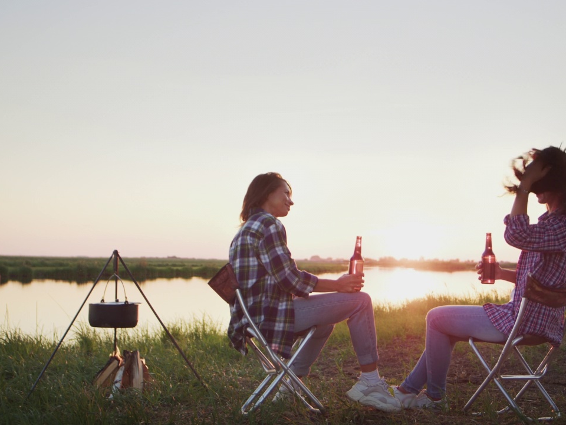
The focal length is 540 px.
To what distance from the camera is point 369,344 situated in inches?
119

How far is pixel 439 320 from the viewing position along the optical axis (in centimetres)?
306

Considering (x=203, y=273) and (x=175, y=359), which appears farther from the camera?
(x=203, y=273)

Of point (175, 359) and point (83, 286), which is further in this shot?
point (83, 286)

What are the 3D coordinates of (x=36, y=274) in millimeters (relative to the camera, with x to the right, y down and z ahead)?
(-13977, 3525, 30079)

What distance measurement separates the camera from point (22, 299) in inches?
647

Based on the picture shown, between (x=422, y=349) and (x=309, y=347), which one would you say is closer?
(x=309, y=347)

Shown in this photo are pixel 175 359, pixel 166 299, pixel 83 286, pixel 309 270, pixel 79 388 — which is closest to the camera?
pixel 79 388

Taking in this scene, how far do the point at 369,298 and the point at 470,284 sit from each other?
912 centimetres

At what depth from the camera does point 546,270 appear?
285 cm

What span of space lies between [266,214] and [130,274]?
52.6 inches

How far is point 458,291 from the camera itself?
11.3 metres

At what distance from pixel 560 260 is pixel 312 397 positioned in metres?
1.49

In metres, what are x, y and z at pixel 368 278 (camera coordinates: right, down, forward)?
(4.91, 3.84, 31.27)

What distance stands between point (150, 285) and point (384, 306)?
675 inches

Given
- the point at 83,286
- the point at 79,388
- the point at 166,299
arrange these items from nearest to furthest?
the point at 79,388 < the point at 166,299 < the point at 83,286

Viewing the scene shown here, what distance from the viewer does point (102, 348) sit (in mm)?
5768

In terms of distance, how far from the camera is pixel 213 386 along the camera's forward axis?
3760 mm

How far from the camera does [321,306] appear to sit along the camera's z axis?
2978mm

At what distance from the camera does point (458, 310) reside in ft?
9.95

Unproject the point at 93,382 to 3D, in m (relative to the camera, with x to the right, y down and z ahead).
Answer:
(-1.31, 1.17, 3.68)

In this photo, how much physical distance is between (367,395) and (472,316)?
2.38 feet

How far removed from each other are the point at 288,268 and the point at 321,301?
0.30 meters
